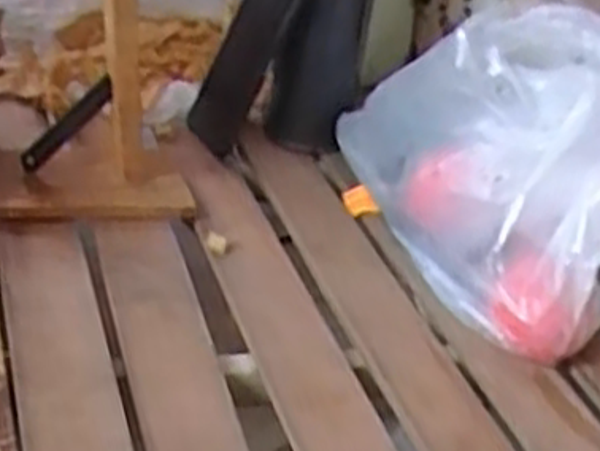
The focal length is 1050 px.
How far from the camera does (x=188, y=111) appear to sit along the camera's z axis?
105.8 centimetres

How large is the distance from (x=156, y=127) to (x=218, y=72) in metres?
0.110

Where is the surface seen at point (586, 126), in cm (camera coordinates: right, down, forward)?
(20.0, -6.9, 74.4)

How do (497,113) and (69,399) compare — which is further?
(497,113)

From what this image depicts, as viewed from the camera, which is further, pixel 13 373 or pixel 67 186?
pixel 67 186

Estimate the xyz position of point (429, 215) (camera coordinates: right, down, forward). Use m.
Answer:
(0.098, -0.008, 0.800)

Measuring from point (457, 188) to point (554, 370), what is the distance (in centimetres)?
14.9

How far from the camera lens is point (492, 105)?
824 mm

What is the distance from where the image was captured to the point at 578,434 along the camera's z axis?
0.671 metres

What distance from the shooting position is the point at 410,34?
3.936 feet

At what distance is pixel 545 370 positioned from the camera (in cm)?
71.9

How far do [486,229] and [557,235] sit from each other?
0.049m

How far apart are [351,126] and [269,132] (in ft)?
0.566

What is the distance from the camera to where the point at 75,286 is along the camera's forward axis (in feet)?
2.317

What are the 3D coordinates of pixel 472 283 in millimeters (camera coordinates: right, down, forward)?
(122, 41, 745)

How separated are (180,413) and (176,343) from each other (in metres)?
0.071

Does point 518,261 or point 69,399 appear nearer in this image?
point 69,399

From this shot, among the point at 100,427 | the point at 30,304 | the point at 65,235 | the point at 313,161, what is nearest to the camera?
the point at 100,427

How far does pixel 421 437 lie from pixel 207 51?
2.067 feet

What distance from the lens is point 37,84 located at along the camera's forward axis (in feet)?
3.185

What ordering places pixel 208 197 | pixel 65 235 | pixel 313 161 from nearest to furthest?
pixel 65 235 < pixel 208 197 < pixel 313 161

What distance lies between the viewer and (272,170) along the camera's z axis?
0.995 metres

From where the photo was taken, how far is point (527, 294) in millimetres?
704
